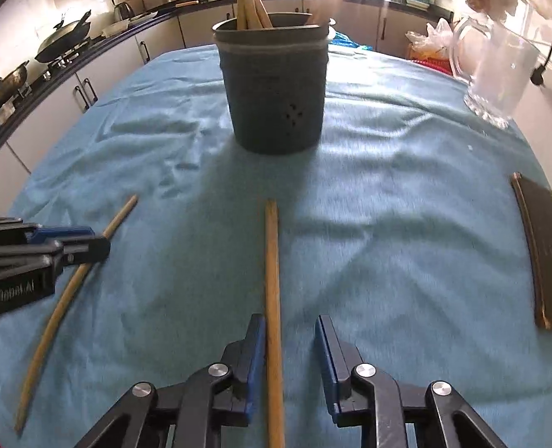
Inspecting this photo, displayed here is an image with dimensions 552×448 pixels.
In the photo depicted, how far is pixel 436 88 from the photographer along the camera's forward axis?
28.2 cm

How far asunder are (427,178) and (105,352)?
0.266 m

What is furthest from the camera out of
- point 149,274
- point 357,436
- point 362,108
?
point 362,108

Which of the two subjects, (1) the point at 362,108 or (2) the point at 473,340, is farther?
(1) the point at 362,108

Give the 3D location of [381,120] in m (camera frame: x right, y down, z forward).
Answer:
(0.102, -0.106, 0.223)

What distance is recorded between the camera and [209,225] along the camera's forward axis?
0.540 feet

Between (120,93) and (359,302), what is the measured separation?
0.468m

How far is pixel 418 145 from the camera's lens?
20.1 cm

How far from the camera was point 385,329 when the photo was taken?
0.391 feet

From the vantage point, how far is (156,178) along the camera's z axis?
0.196m

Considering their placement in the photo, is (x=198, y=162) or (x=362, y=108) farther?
(x=362, y=108)

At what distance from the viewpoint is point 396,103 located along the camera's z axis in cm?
24.4

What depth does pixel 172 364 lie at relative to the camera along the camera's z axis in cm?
11.6

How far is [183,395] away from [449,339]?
0.139m

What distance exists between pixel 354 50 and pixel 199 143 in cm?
34.7

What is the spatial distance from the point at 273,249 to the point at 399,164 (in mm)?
127

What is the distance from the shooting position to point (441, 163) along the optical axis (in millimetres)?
188

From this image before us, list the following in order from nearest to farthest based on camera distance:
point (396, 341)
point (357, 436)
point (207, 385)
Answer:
point (207, 385) < point (357, 436) < point (396, 341)

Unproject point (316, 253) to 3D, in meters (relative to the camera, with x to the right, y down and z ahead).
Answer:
(0.024, 0.017, 0.148)

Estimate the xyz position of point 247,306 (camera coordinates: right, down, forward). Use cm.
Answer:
(-1.6, 4.5, 13.3)

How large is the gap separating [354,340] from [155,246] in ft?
0.451

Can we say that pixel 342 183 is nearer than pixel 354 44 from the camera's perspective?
Yes

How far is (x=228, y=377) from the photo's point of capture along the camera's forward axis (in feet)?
0.236
